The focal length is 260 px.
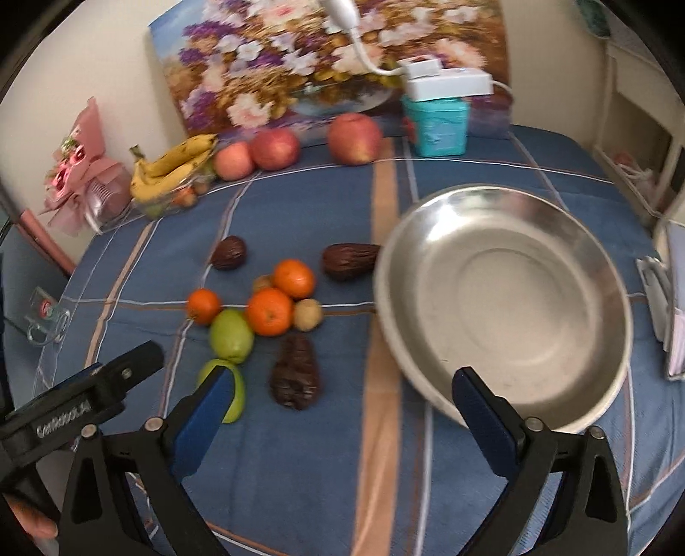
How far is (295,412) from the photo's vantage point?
7.05 inches

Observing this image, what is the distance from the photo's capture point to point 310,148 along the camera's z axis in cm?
39.5

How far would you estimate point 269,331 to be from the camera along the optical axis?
0.657ft

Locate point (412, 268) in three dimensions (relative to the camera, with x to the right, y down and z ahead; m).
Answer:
(0.060, -0.021, 0.214)

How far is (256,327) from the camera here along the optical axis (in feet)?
0.659

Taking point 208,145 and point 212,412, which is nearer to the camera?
point 212,412

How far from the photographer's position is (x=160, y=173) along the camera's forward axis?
366 mm

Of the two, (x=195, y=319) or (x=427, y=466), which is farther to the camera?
(x=195, y=319)

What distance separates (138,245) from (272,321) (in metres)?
0.377

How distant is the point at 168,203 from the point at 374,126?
35.9cm

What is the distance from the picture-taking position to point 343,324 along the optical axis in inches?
8.27

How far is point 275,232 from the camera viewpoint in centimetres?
28.5

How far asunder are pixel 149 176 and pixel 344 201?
16.23 inches

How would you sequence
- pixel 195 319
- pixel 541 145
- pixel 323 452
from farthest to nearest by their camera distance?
pixel 541 145, pixel 195 319, pixel 323 452

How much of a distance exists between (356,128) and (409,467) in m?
0.356

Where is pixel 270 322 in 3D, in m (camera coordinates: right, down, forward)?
(-0.055, 0.023, 0.198)

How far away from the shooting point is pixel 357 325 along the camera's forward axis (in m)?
0.207
